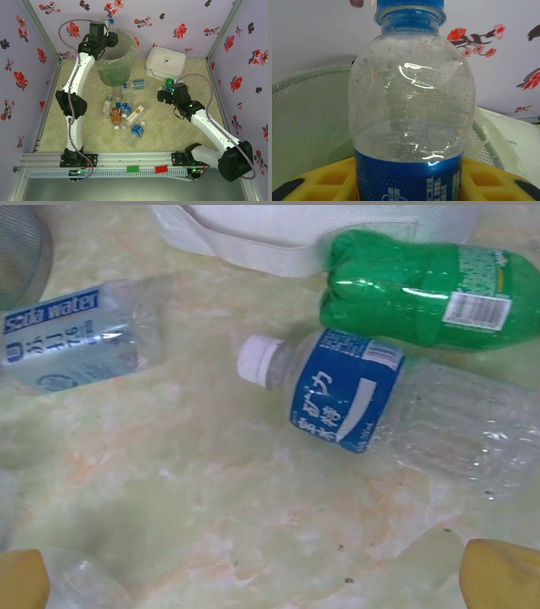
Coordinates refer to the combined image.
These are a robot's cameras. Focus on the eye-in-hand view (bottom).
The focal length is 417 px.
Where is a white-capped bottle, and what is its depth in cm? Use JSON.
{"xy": [359, 397], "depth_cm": 21.0}
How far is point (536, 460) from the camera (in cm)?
23.5
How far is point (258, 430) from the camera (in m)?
0.280
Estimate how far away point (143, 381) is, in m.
0.316
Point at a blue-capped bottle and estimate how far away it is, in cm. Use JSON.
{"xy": [61, 350], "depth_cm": 27.7}
